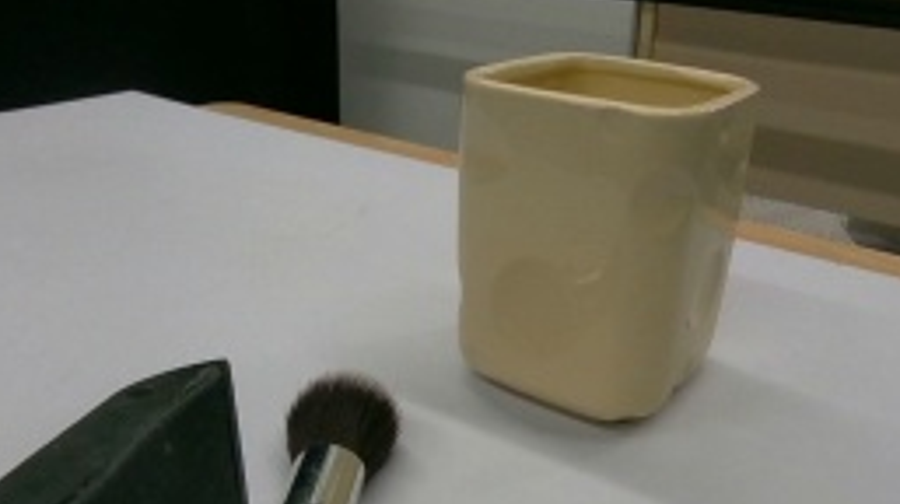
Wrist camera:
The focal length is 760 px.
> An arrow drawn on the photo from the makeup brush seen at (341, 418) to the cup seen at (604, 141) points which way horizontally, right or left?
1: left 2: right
2
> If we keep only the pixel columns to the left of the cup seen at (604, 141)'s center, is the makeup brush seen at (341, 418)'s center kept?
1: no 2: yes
2
